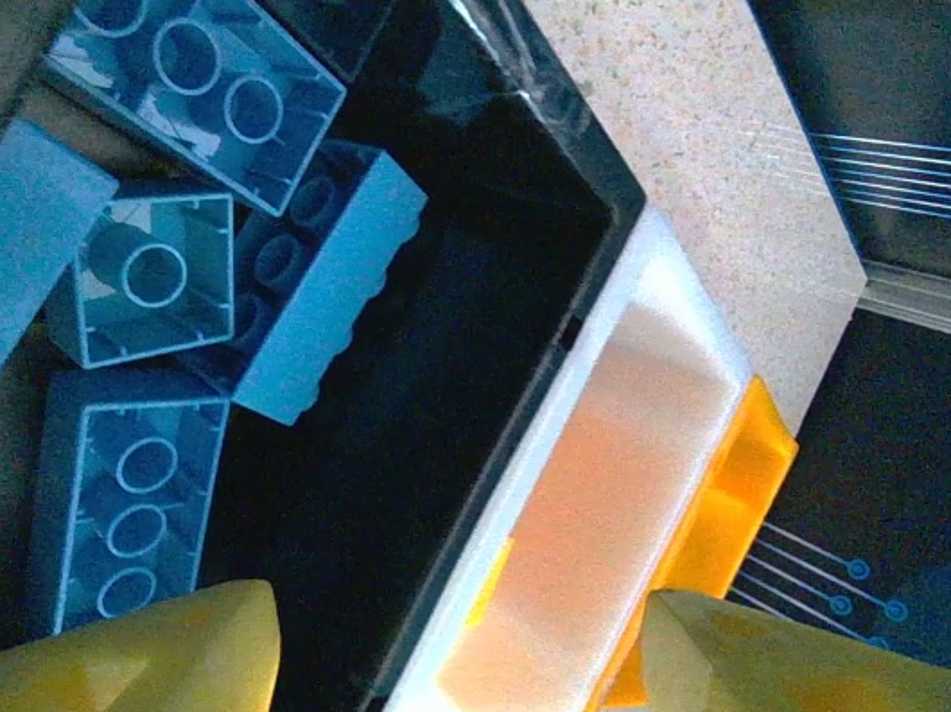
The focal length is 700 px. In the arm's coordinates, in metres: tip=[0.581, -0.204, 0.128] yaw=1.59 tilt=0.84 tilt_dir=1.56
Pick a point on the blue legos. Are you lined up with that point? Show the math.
Blue legos: pixel (164, 278)
Spot straight below the gripper: (167, 407)
Error right in the picture ≈ 0.006 m
Error up in the picture ≈ 0.025 m
Picture right, in the arm's axes = (cos(yaw), sin(yaw)) = (cos(1.59), sin(1.59)) = (-0.019, 1.000)
Picture up, in the arm's axes = (-sin(yaw), cos(yaw)) = (-1.000, -0.019)
Move = error right * picture right + error up * picture up = 0.006 * (-0.019, 1.000) + 0.025 * (-1.000, -0.019) = (-0.025, 0.006) m
Goal = tip + move = (0.581, -0.204) + (-0.025, 0.006) = (0.556, -0.198) m
Length of the move = sqrt((-0.025)^2 + 0.006^2) = 0.026 m
Lined up (within 0.02 m)? 0.026 >= 0.02, so no
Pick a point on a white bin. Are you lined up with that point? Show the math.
White bin: pixel (637, 456)
Spot straight below the gripper: (167, 407)
Error right in the picture ≈ 0.138 m
Error up in the picture ≈ -0.066 m
Picture right, in the arm's axes = (cos(yaw), sin(yaw)) = (cos(1.59), sin(1.59)) = (-0.019, 1.000)
Picture up, in the arm's axes = (-sin(yaw), cos(yaw)) = (-1.000, -0.019)
Move = error right * picture right + error up * picture up = 0.138 * (-0.019, 1.000) + (-0.066) * (-1.000, -0.019) = (0.063, 0.139) m
Goal = tip + move = (0.581, -0.204) + (0.063, 0.139) = (0.644, -0.065) m
Length of the move = sqrt(0.063^2 + 0.139^2) = 0.153 m
Lined up (within 0.02 m)? 0.153 >= 0.02, so no
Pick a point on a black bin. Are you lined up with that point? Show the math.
Black bin: pixel (458, 339)
Spot straight below the gripper: (167, 407)
Error right in the picture ≈ 0.056 m
Error up in the picture ≈ 0.005 m
Picture right, in the arm's axes = (cos(yaw), sin(yaw)) = (cos(1.59), sin(1.59)) = (-0.019, 1.000)
Picture up, in the arm's axes = (-sin(yaw), cos(yaw)) = (-1.000, -0.019)
Move = error right * picture right + error up * picture up = 0.056 * (-0.019, 1.000) + 0.005 * (-1.000, -0.019) = (-0.006, 0.056) m
Goal = tip + move = (0.581, -0.204) + (-0.006, 0.056) = (0.575, -0.148) m
Length of the move = sqrt((-0.006)^2 + 0.056^2) = 0.056 m
Lined up (within 0.02 m)? 0.056 >= 0.02, so no
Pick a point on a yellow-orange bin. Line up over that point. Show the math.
Yellow-orange bin: pixel (736, 501)
Spot straight below the gripper: (167, 407)
Error right in the picture ≈ 0.236 m
Error up in the picture ≈ -0.142 m
Picture right, in the arm's axes = (cos(yaw), sin(yaw)) = (cos(1.59), sin(1.59)) = (-0.019, 1.000)
Picture up, in the arm's axes = (-sin(yaw), cos(yaw)) = (-1.000, -0.019)
Move = error right * picture right + error up * picture up = 0.236 * (-0.019, 1.000) + (-0.142) * (-1.000, -0.019) = (0.138, 0.239) m
Goal = tip + move = (0.581, -0.204) + (0.138, 0.239) = (0.719, 0.035) m
Length of the move = sqrt(0.138^2 + 0.239^2) = 0.276 m
Lined up before the move (within 0.02 m)? 0.276 >= 0.02, so no
